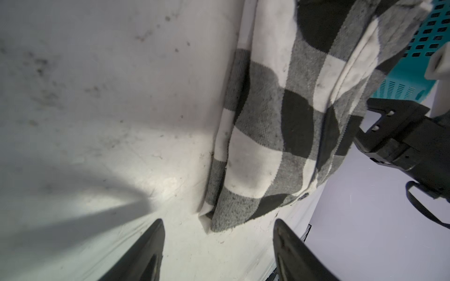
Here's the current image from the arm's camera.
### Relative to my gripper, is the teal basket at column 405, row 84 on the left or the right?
I'd say right.

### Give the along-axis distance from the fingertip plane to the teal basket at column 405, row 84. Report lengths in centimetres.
21.6 cm in the pointing direction.

